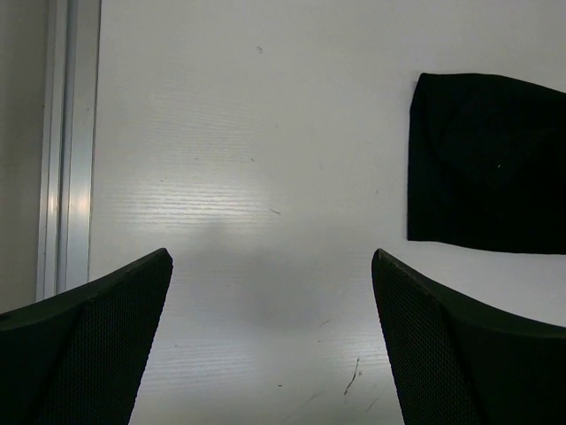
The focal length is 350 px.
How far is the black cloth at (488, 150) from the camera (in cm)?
41.2
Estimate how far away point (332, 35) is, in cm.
37.6
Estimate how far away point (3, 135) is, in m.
0.313
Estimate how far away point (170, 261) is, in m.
0.152
